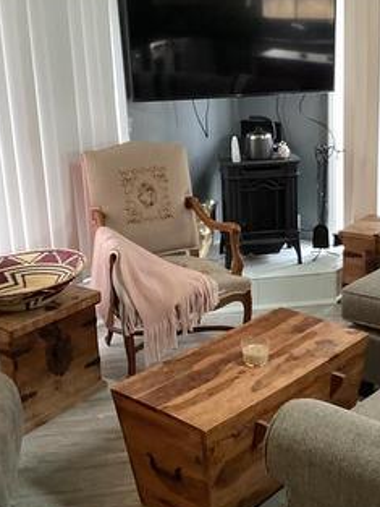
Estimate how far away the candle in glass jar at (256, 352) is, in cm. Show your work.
Opposite edges: (241, 352), (269, 352)
Real span ~ 9.6 cm
Span in pixels = 269 - 241 = 28 px
Focal length ~ 690 px
Distance from the camera = focal length * real span / span in pixels = 690 * 9.6 / 28 = 236.6 cm
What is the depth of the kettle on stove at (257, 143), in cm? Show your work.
Opposite edges: (257, 125), (257, 160)
Real span ~ 22.2 cm
Span in pixels = 160 - 125 = 35 px
Distance from the camera = focal length * real span / span in pixels = 690 * 22.2 / 35 = 437.7 cm
